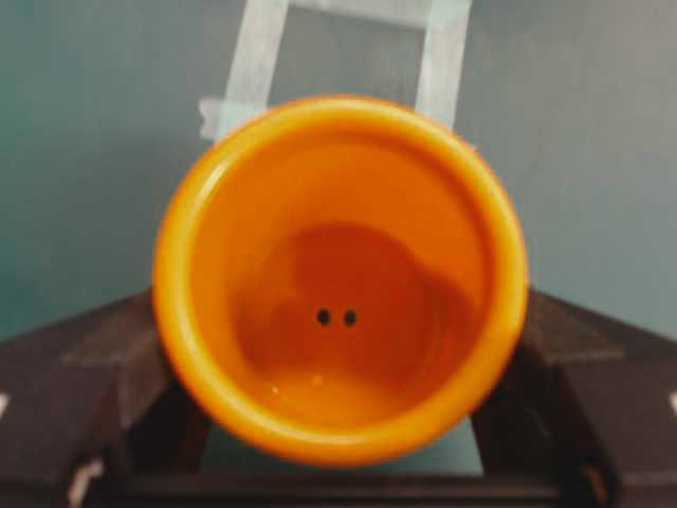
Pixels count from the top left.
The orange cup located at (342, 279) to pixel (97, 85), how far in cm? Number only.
9.3
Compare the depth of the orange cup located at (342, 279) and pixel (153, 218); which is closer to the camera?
orange cup located at (342, 279)
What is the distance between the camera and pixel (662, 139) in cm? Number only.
19.6
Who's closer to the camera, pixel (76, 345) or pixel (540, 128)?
pixel (76, 345)
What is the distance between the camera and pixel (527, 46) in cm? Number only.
20.0
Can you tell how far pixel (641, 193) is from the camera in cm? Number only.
19.2
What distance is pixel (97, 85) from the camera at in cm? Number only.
18.9
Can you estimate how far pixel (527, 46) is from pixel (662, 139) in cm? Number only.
4.8
